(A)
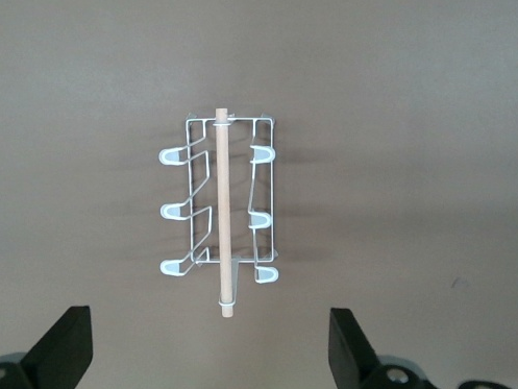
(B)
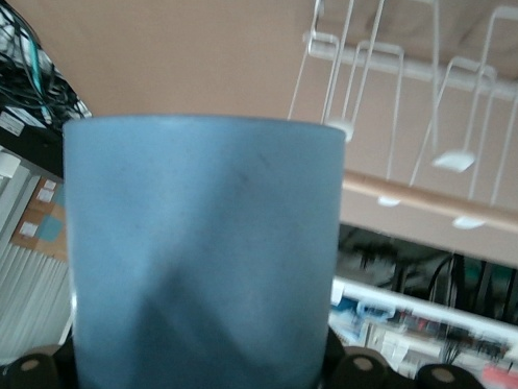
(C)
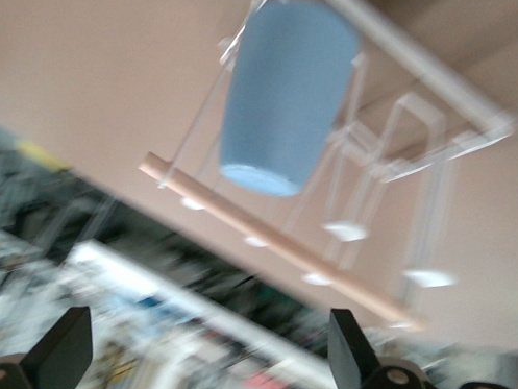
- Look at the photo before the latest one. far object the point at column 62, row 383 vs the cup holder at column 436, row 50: cup holder at column 436, row 50
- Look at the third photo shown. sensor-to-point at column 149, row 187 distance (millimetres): 804
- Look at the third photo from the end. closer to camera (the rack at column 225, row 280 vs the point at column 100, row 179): rack at column 225, row 280
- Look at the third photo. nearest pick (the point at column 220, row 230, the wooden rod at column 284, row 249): wooden rod at column 284, row 249
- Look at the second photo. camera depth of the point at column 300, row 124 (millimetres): 99
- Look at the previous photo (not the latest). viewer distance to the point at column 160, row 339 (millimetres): 98
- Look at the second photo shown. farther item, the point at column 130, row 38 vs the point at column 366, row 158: point at column 366, row 158
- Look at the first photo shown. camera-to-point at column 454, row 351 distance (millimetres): 703
